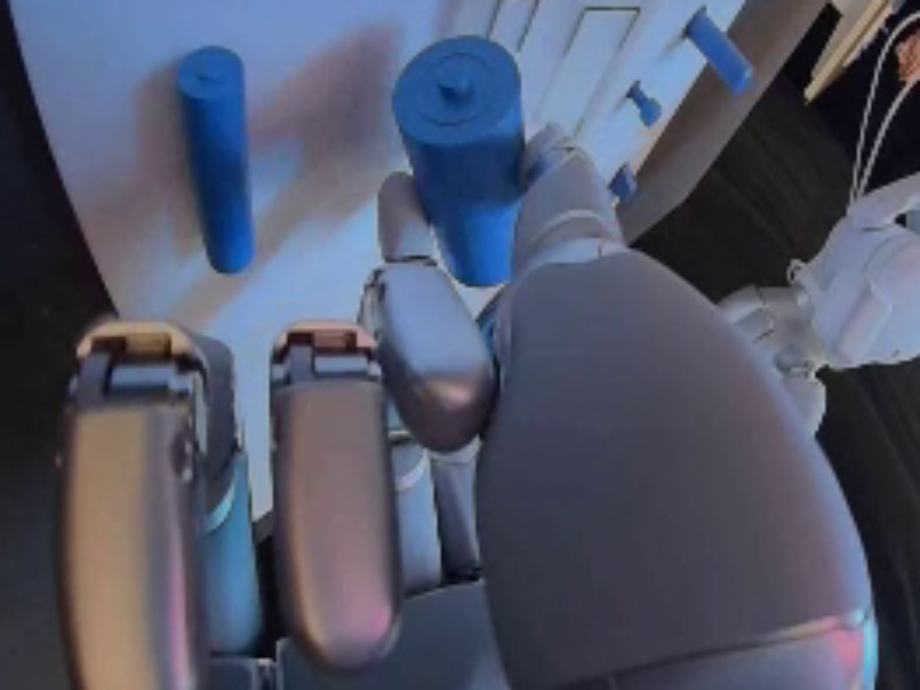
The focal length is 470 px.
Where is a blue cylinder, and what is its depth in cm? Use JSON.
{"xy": [211, 78], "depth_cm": 7.9}
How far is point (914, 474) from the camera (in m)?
1.31
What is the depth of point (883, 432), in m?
1.31
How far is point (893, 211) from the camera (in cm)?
29.6
